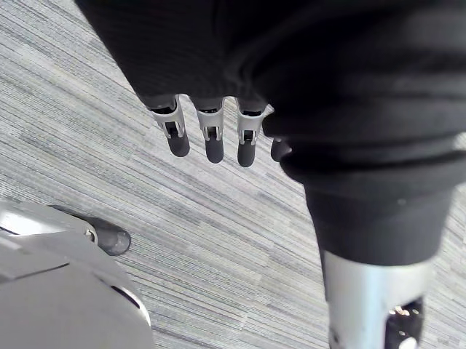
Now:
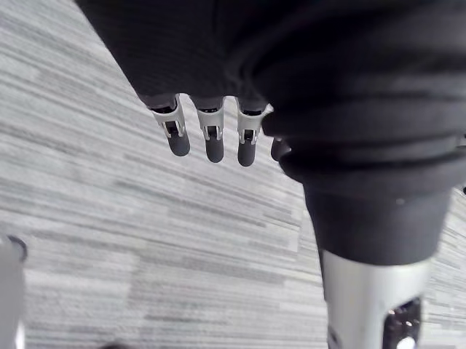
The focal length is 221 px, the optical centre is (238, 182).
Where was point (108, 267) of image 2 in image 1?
[239, 248]
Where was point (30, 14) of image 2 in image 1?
hidden
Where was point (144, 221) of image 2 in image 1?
[266, 220]
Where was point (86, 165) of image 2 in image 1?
[241, 169]
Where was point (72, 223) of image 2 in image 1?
[226, 209]
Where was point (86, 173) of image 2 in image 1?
[240, 175]
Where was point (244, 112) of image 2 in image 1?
on the gripper
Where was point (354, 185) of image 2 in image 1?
on the gripper
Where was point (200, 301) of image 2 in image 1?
[290, 297]
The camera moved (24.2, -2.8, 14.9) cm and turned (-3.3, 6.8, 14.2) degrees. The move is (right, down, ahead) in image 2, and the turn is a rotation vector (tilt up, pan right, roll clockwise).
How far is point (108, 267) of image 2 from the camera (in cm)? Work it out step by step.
Match in image 1: (239, 248)
Lens distortion: small
Corrected for the turn = (239, 248) rotated by (3.3, -6.8, -14.2) degrees = (228, 236)
Shift in x = 228 − 108 = 120 px
Pixels from centre = 228 − 238 = -10 px
Depth = (focal length × move right − pixels from centre × move ahead) ÷ shift = (221 × 24.2 − (-10) × 14.9) ÷ 120 = (5348.2 − (-149)) ÷ 120 = 5497.2 ÷ 120 = 45.8 cm
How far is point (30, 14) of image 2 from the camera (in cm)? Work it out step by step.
Match in image 1: hidden, so can't triangulate
Depth by eye ≈ 45.9 cm
